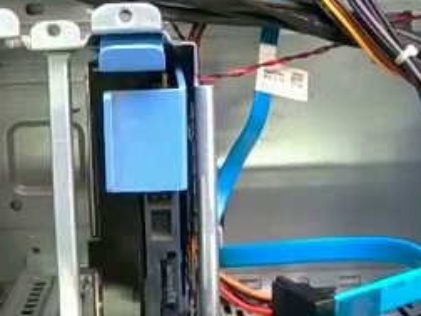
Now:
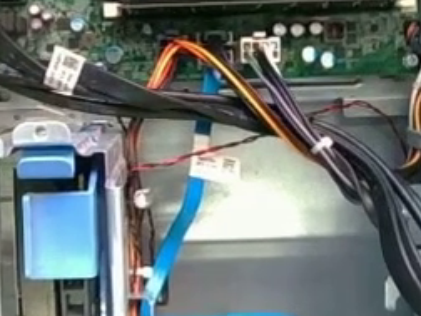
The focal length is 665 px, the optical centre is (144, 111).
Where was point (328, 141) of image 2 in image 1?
[413, 50]
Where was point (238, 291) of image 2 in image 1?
[290, 222]
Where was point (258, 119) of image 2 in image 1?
[335, 26]
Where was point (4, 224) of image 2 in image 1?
[76, 130]
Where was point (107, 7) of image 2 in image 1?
out of view
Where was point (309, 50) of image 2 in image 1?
out of view
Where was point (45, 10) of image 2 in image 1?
out of view
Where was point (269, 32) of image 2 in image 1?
out of view
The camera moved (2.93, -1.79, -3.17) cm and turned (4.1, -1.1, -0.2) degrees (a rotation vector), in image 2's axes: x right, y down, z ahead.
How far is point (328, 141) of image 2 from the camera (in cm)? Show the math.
Match in image 1: (413, 50)
Lens distortion: small
With the camera's turn undone = (413, 50) rotated by (-4.1, 1.1, 0.2) degrees = (427, 98)
Disparity in x = 427 - 328 = 99 px
Pixels from centre = 427 - 144 = 283 px
Depth = (focal length * move right - pixels from centre * move ahead) / disparity = (665 * 2.93 - 283 * (-3.17)) / 99 = (1948.45 - (-897.11)) / 99 = 2845.56 / 99 = 28.7 cm
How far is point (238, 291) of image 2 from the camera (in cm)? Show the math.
Match in image 1: (290, 222)
Lens distortion: small
With the camera's turn undone = (290, 222) rotated by (-4.1, 1.1, 0.2) degrees = (305, 273)
Disparity in x = 305 - 238 = 67 px
Pixels from centre = 305 - 144 = 161 px
Depth = (focal length * move right - pixels from centre * move ahead) / disparity = (665 * 2.93 - 161 * (-3.17)) / 67 = (1948.45 - (-510.37)) / 67 = 2458.82 / 67 = 36.7 cm
